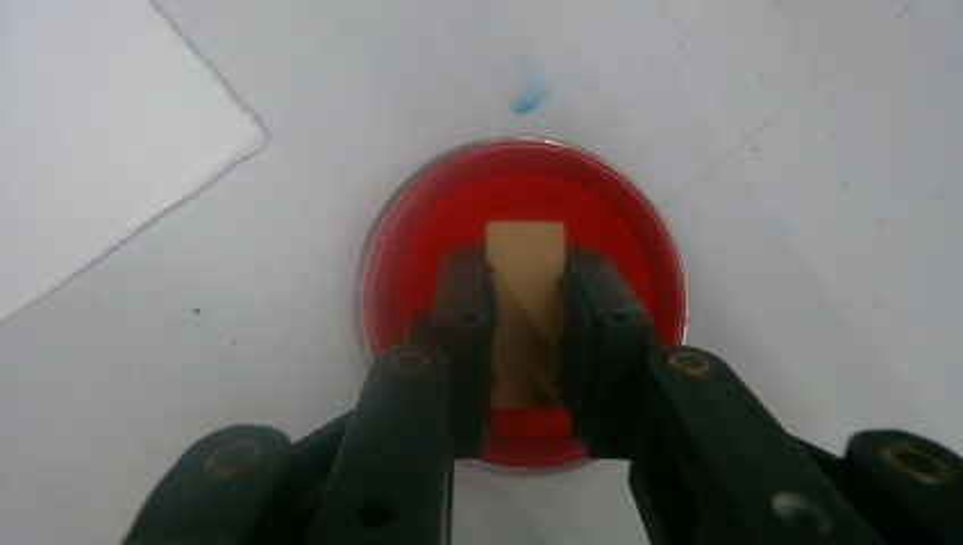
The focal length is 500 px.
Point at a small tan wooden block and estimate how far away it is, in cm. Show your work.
Location: (523, 244)
Endpoints: (525, 223), (525, 407)
Size in pixels = 407 − 223 = 184 px
Real size ≈ 3.4 cm
Distance = focal length × real size ÷ size in pixels = 500 × 3.4 ÷ 184 = 9.2 cm
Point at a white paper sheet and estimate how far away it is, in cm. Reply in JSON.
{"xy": [126, 123], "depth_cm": 12.1}
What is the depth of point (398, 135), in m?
0.129
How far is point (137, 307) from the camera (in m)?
0.117
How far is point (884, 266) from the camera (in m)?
0.143
